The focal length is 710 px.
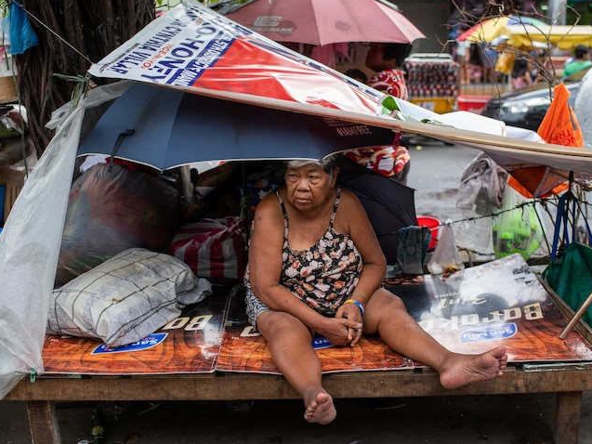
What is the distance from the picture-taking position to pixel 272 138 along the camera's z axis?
325cm

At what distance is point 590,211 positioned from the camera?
5.63 meters

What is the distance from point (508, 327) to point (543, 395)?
0.48 m

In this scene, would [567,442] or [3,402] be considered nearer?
[567,442]

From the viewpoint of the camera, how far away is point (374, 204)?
4369mm

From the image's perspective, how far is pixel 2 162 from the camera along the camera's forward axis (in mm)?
4148

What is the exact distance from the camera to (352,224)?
3473mm

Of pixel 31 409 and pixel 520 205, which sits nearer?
pixel 31 409

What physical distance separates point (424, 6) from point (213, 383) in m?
14.2

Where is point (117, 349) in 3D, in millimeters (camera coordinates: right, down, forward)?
(-813, 582, 3267)

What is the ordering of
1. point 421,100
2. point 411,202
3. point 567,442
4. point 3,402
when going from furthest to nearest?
point 421,100
point 411,202
point 3,402
point 567,442

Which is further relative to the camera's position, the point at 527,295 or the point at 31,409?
the point at 527,295

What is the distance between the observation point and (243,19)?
5.19m

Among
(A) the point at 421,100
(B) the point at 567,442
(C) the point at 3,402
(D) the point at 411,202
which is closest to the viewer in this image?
(B) the point at 567,442

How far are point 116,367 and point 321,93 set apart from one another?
153 centimetres

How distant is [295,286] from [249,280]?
258mm

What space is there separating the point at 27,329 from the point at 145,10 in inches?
81.4

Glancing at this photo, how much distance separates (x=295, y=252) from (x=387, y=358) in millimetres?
665

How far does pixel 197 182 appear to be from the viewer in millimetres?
4896

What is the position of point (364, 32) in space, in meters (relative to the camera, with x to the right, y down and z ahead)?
(0.50, -1.36, 5.14)

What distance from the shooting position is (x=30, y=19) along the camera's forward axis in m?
3.83

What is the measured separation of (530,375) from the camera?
9.91ft

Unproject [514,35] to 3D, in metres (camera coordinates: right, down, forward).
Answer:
(4.37, -3.73, 14.22)
